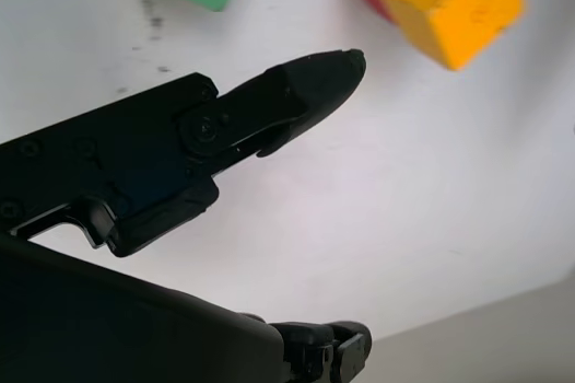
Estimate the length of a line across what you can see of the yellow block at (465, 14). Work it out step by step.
Actual size ≈ 6.6 cm
Edges: (391, 14), (519, 14)
Size in pixels = 519 - 391 = 128 px
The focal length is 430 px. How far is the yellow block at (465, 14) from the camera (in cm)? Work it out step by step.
Depth = focal length * actual size / size in pixels = 430 * 6.6 / 128 = 22.2 cm
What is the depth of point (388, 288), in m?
0.645
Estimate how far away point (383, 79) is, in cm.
35.5
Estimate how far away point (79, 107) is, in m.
0.284
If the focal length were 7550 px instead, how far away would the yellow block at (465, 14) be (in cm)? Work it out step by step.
Depth = focal length * actual size / size in pixels = 7550 * 6.6 / 128 = 389.3 cm
